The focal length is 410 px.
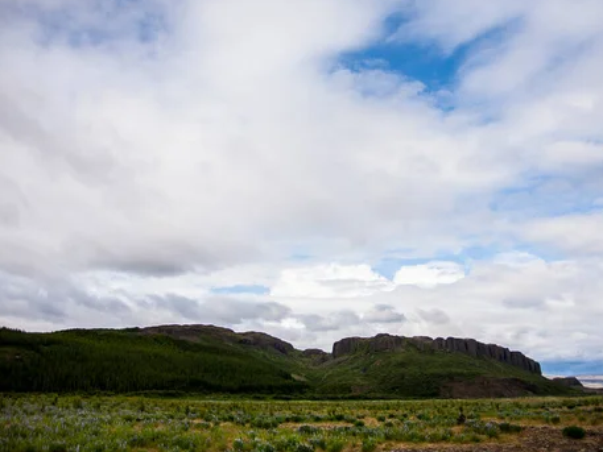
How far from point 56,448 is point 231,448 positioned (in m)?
6.32

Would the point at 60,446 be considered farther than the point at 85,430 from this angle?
No

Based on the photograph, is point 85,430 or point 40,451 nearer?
point 40,451

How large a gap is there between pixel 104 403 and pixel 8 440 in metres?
26.8

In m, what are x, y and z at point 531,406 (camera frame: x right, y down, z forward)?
(24.10, 18.97, 41.44)

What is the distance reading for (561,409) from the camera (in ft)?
115

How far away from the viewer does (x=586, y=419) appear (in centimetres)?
2450

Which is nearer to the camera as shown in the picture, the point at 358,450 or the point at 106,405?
the point at 358,450

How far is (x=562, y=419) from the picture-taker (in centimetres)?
2468

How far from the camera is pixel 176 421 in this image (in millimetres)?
25799

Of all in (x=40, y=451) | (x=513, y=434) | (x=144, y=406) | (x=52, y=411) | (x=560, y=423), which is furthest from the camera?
(x=144, y=406)

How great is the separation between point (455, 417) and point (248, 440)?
17.5 metres

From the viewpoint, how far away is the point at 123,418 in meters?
26.1

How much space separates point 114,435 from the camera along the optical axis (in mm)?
18819

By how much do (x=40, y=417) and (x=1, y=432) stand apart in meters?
6.99

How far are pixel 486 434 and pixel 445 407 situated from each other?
944 inches

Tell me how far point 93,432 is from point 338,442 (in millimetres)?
11171

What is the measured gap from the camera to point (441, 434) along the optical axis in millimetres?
19333

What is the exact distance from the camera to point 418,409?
40798 mm

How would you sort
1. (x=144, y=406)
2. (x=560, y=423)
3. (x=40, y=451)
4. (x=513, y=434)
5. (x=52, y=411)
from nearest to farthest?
(x=40, y=451) < (x=513, y=434) < (x=560, y=423) < (x=52, y=411) < (x=144, y=406)

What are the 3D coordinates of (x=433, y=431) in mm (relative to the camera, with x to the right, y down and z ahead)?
(6668, 10334, 20255)

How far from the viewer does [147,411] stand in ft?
110

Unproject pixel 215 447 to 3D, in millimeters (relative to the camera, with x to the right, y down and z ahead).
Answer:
(-3441, 9128, 17351)
